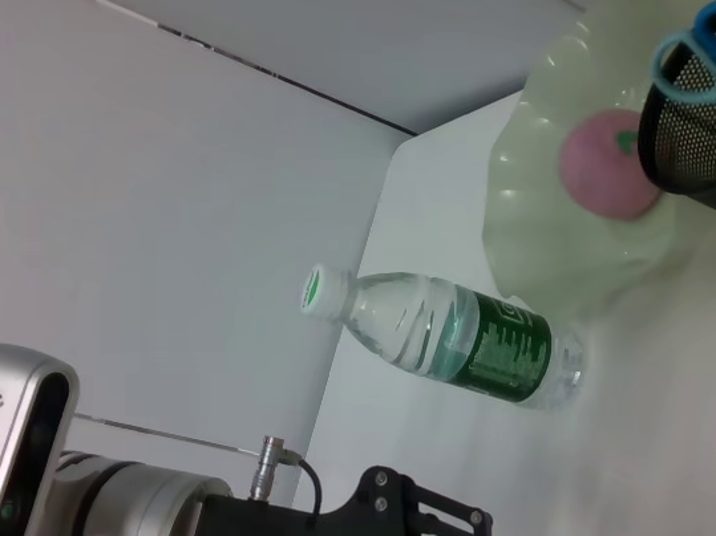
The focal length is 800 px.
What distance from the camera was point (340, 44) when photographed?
2.426 ft

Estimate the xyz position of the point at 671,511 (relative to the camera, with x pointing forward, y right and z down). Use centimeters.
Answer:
(39.7, 15.6, 12.1)

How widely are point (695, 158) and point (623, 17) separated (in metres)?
0.18

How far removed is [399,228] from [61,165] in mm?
337

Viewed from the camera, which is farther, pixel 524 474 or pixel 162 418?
pixel 162 418

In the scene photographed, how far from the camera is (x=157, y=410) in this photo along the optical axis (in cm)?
83.6

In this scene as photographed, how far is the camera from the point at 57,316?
800 millimetres

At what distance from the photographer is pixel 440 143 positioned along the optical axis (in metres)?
0.81

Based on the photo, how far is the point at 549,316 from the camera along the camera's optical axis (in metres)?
0.46

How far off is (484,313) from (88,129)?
0.51 meters

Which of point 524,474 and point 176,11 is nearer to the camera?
point 524,474

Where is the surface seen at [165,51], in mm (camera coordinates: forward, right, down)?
(834, -196, -221)

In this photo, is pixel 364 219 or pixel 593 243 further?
pixel 364 219

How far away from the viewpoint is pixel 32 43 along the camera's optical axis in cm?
79.0

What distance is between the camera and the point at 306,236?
892 millimetres

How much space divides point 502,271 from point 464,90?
11.64 inches

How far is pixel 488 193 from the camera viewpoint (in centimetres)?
55.7

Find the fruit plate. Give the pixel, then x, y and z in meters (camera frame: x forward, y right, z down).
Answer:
(581, 216), at (0.522, 0.146, -0.034)
